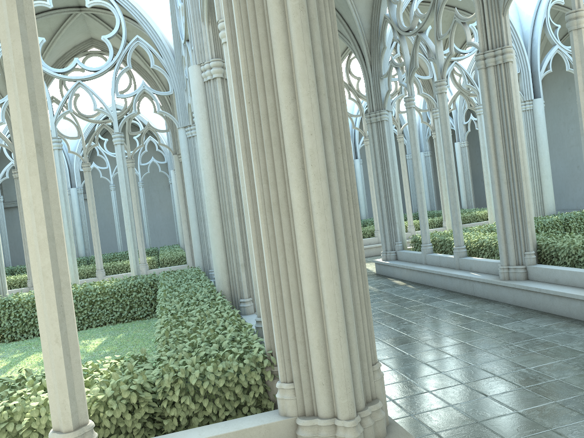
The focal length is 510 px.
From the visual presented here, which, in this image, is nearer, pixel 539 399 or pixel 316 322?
pixel 316 322

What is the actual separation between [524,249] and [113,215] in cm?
2358

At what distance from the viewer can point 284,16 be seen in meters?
3.19

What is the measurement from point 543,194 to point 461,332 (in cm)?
851

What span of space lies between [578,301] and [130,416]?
19.4 ft

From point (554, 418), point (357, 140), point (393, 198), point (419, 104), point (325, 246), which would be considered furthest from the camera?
point (419, 104)

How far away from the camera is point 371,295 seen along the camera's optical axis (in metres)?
10.2

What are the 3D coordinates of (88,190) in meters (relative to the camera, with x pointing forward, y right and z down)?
(15.27, -6.15, -0.87)

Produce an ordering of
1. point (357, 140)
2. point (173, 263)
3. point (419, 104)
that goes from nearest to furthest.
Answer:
1. point (173, 263)
2. point (357, 140)
3. point (419, 104)

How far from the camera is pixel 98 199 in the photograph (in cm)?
2728

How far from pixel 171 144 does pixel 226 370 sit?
17.3m

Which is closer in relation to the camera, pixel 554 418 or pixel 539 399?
pixel 554 418

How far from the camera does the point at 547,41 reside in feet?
60.5

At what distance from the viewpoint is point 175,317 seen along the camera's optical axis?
17.7 ft

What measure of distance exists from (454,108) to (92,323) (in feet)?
47.4

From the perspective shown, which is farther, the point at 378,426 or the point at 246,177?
the point at 246,177

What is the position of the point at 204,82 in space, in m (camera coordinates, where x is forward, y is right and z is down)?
(6.97, -1.21, -1.88)

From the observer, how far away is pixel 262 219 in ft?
11.0

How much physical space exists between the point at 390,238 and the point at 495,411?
838cm

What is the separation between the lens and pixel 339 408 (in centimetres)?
319

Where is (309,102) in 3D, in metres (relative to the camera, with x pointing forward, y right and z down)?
(3.14, 0.11, -0.72)

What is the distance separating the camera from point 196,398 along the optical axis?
11.9 feet

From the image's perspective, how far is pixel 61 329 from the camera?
2984mm
